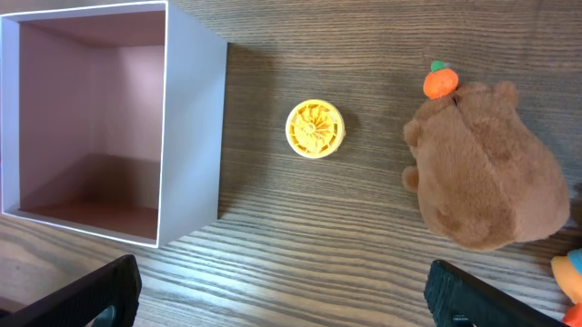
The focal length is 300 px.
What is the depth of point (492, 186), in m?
0.159
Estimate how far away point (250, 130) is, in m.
0.301
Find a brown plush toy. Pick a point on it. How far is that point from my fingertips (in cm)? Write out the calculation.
Where the fingertips would meet: pixel (287, 270), depth ~ 9.5 cm
Brown plush toy: pixel (486, 178), depth ~ 16.2 cm
Forward = object depth - fingertip depth = 16.2 - 9.5 = 6.7 cm
Right of the fingertips ~ 11.0 cm
Down from the fingertips ~ -2.6 cm
Distance = sqrt(forward**2 + right**2 + down**2) = sqrt(6.7**2 + 11.0**2 + (-2.6)**2) = 13.1 cm
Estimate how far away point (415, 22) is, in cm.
25.2
